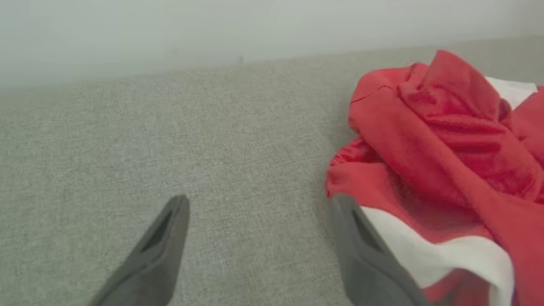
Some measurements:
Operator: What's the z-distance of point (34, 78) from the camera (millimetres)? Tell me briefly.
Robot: 403 mm.
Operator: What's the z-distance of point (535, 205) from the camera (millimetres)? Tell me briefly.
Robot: 184 mm.
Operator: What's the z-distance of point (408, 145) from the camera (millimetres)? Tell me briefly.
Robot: 199 mm.
